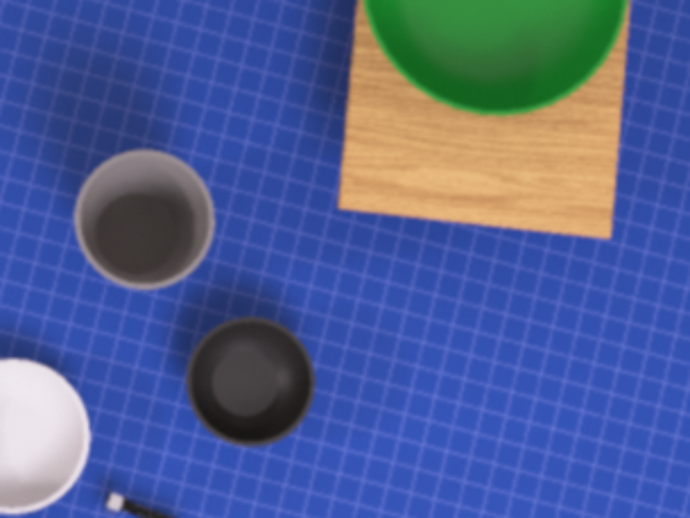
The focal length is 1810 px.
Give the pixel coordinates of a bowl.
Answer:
(12,437)

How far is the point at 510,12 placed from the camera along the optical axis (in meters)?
1.144

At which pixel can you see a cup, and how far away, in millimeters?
(143,220), 1159 millimeters

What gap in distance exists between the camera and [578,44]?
1132 mm

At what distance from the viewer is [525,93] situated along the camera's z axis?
3.677 ft

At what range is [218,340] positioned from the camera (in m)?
1.150

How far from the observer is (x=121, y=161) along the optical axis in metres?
1.081

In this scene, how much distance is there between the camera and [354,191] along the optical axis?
3.678 ft

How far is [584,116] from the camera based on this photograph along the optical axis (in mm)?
1151

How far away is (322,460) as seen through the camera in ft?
3.839
